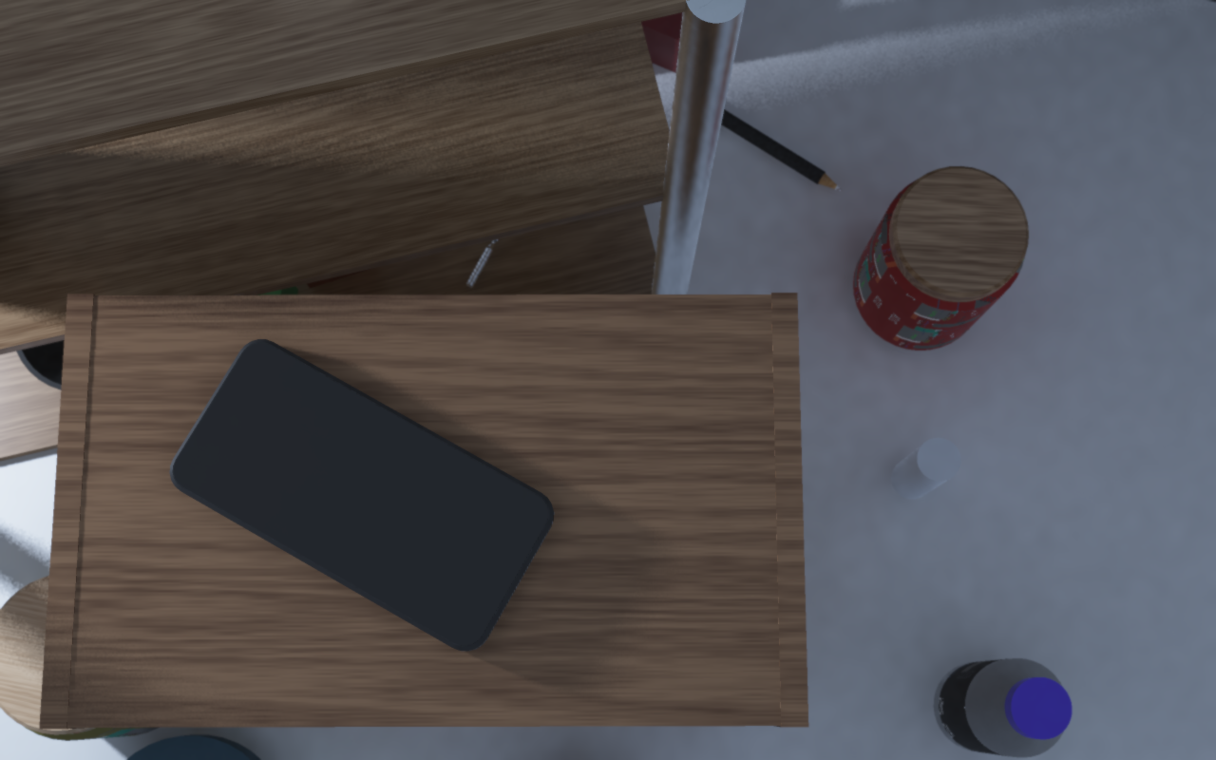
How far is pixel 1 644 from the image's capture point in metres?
0.811

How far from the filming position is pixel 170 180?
75.2 centimetres

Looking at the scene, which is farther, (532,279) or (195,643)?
(532,279)

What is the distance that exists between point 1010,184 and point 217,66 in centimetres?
58.5

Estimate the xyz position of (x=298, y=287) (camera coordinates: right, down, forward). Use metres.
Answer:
(-0.185, -0.055, 0.962)

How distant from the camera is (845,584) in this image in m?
0.936

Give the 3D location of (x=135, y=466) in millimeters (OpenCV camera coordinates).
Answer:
(-187, 34, 634)

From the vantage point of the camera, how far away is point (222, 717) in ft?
2.020

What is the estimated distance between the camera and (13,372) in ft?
3.121

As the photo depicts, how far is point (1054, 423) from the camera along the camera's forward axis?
3.133 feet

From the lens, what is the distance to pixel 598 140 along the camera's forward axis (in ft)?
2.479

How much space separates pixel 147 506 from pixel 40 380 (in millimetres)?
325

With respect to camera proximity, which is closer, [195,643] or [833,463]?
[195,643]

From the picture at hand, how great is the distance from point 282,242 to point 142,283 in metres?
0.067

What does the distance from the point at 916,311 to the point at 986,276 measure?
0.049m

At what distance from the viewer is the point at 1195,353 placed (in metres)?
0.963

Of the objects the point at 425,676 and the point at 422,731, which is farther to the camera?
the point at 422,731
